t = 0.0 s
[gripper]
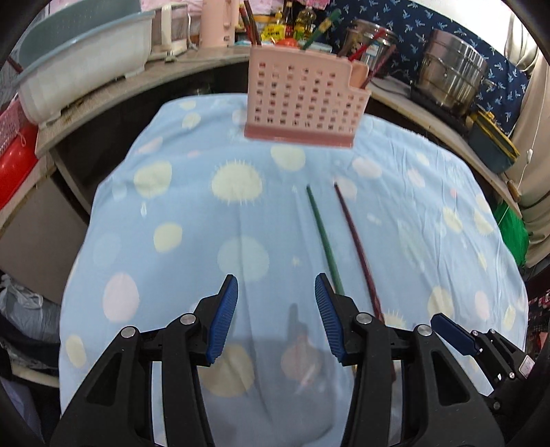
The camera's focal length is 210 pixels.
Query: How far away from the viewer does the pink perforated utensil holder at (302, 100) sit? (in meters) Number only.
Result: 0.262
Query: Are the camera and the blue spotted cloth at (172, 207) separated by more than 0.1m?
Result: yes
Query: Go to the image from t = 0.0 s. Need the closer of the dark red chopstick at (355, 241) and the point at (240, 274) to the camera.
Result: point at (240, 274)
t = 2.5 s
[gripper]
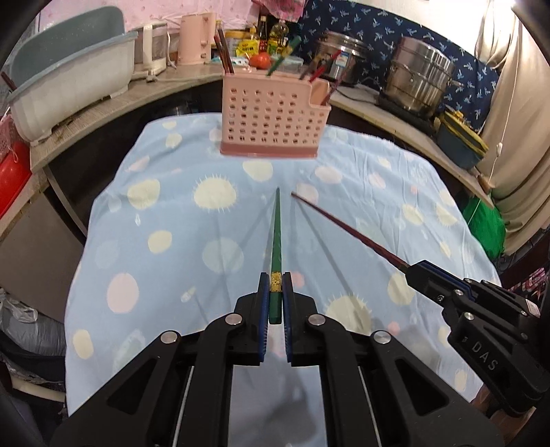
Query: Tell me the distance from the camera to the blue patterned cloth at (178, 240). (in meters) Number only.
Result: 0.235
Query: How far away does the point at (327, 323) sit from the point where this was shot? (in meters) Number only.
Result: 0.069
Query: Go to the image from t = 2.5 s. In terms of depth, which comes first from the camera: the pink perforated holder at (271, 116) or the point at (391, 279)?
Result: point at (391, 279)
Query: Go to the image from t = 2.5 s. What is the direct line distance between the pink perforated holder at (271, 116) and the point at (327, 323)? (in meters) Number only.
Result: 0.322
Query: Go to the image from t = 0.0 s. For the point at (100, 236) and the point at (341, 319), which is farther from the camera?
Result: point at (100, 236)
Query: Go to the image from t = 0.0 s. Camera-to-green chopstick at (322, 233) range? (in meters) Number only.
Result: 0.219
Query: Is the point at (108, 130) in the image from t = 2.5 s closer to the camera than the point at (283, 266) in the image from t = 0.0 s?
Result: no
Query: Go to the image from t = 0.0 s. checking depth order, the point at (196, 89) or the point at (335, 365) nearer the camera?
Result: point at (335, 365)
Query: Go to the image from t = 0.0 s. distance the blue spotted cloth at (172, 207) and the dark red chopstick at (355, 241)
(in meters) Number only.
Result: 0.206
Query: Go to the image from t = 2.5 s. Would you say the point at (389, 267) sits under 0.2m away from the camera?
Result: no
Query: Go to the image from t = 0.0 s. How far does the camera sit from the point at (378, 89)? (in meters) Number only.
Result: 0.557
